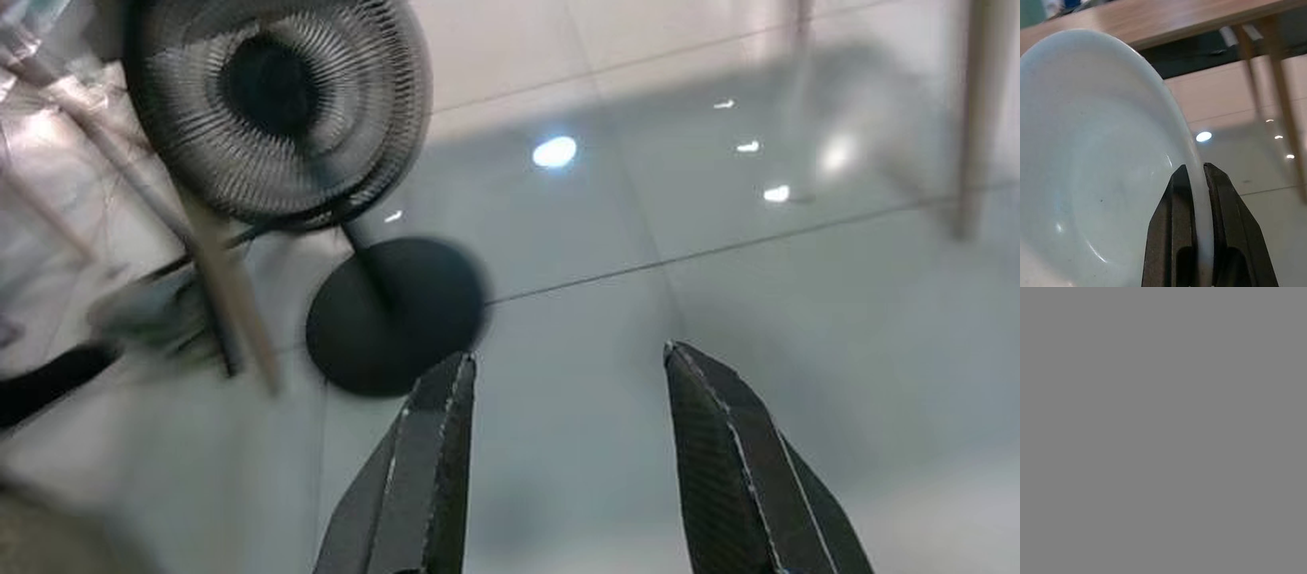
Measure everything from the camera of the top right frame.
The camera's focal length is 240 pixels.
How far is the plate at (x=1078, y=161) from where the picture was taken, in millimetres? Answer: Estimated at 147 millimetres.
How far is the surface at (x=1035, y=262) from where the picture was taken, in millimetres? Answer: Estimated at 139 millimetres.
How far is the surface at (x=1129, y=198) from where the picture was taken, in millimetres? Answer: Estimated at 130 millimetres.
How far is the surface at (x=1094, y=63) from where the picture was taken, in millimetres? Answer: Estimated at 109 millimetres.
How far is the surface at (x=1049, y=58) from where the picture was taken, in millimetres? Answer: Estimated at 114 millimetres.
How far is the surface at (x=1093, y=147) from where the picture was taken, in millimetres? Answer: Estimated at 141 millimetres.
